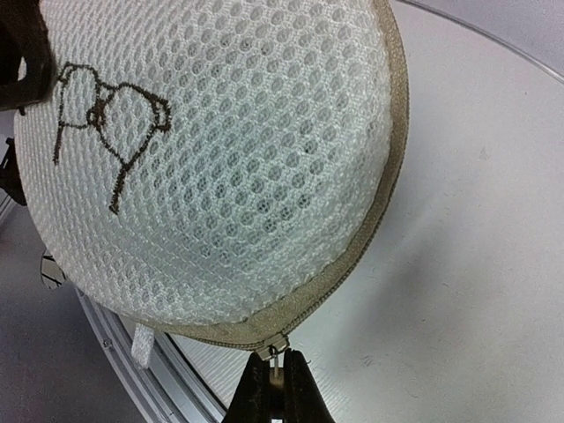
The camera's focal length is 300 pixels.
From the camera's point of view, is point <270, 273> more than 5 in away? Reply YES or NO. NO
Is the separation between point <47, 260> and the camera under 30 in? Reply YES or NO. YES
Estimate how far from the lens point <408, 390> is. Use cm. Roughly 24.3 cm.
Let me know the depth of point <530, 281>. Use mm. Estimated at 247 mm.
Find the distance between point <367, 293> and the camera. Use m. I'd say 0.294 m.
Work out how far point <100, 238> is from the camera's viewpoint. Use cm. Its depth is about 9.2 cm.
